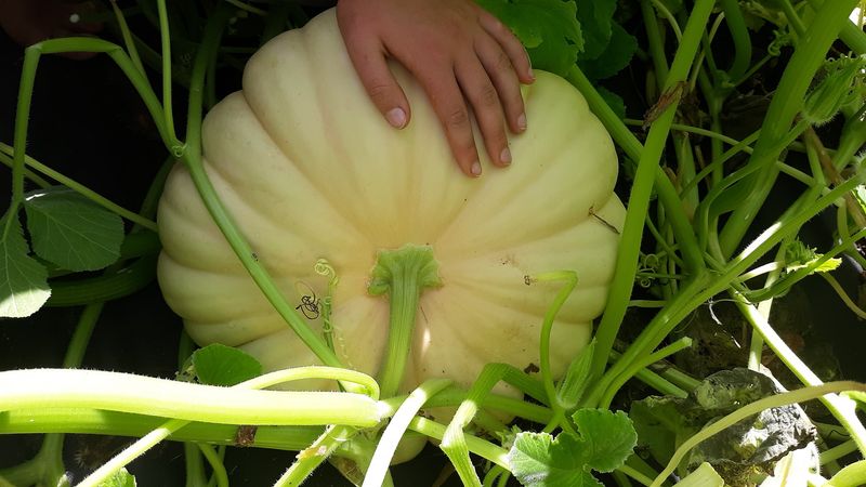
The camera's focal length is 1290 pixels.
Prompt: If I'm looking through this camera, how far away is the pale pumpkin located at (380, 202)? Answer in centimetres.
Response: Roughly 95.0cm.

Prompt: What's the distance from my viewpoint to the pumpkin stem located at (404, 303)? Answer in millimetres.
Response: 947mm.

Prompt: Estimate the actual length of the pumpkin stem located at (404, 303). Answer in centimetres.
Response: About 11.4cm, I think.

